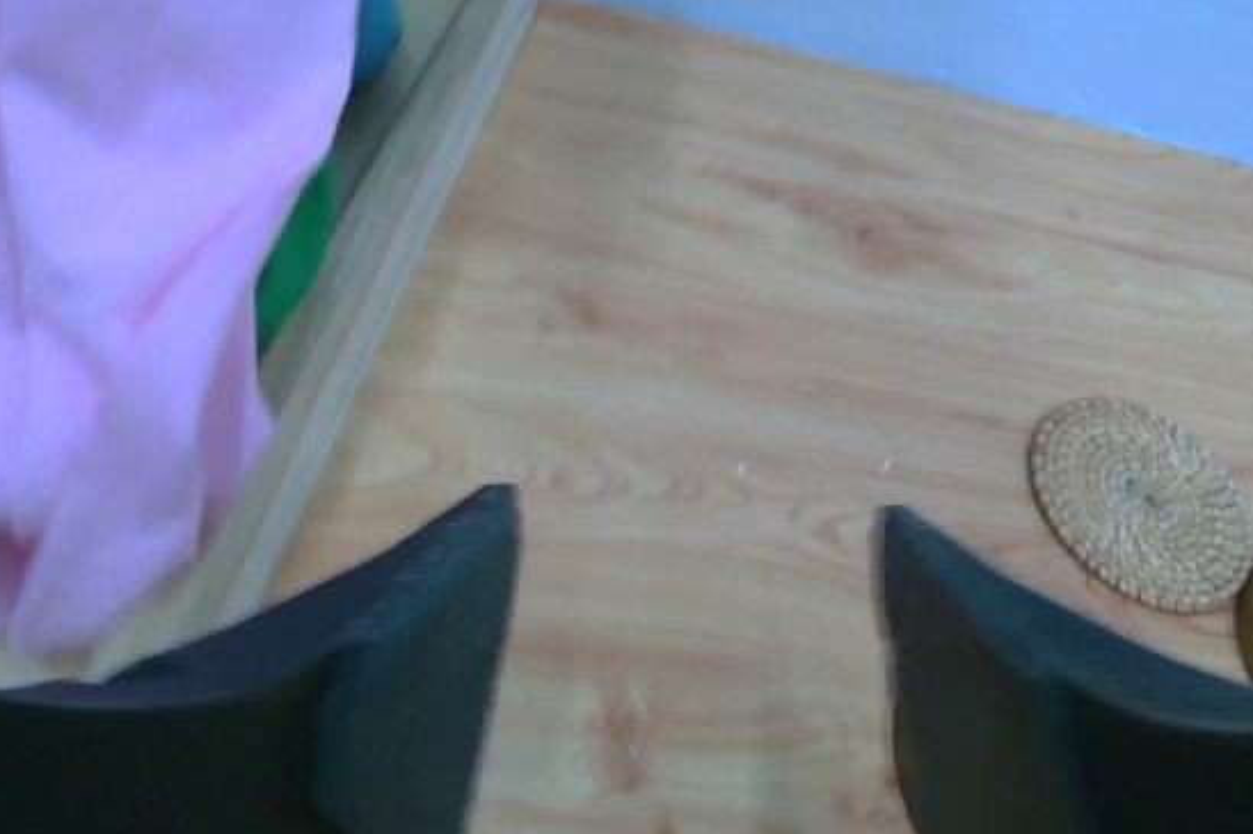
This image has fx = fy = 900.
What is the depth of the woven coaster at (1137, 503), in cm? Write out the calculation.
True size ≈ 10.8 cm
Edges: (1053, 410), (1231, 600)
Size in pixels = √((1231 − 1053)² + (600 − 410)²) = 260 px
Depth = focal length × true size ÷ size in pixels = 900 × 10.8 ÷ 260 = 37.4 cm
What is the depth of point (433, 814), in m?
0.106
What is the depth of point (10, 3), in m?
0.186
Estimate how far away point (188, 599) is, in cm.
23.2
